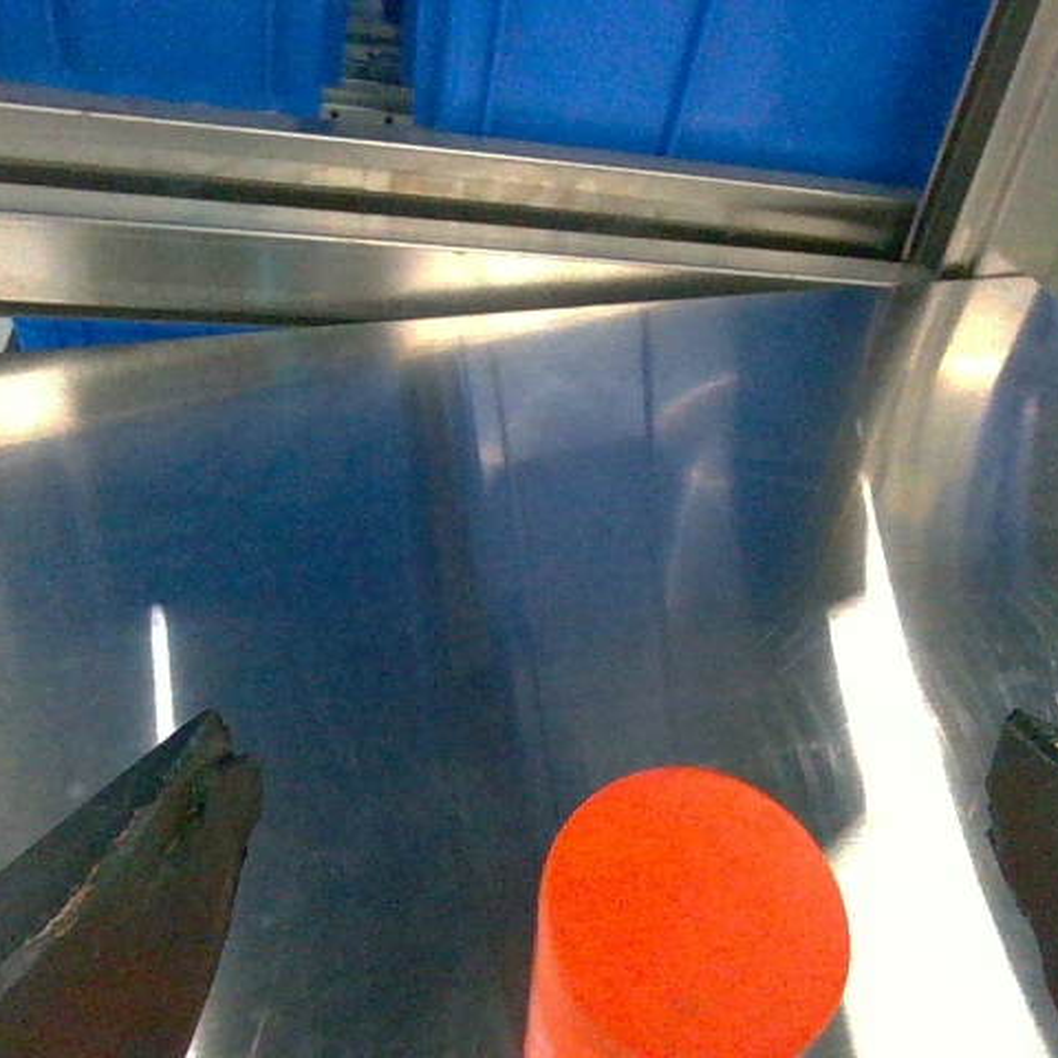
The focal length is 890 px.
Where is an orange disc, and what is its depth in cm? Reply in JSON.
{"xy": [691, 913], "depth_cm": 13.2}
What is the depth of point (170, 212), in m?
0.392
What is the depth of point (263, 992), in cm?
20.2
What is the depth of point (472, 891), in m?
0.222
